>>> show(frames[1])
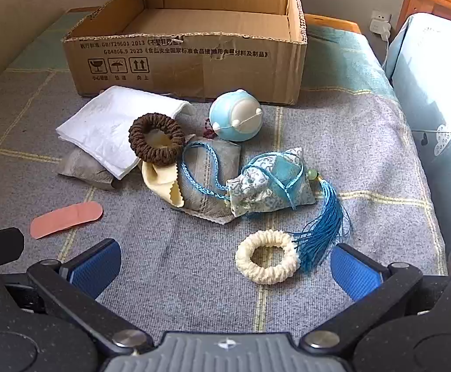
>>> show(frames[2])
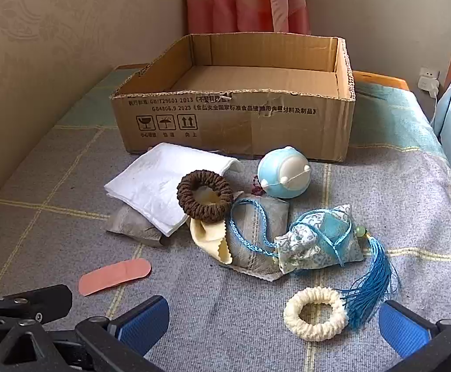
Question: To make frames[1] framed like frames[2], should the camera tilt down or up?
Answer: Up.

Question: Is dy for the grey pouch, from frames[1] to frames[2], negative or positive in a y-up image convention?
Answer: Negative.

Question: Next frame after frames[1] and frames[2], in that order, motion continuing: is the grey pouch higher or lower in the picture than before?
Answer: Lower.

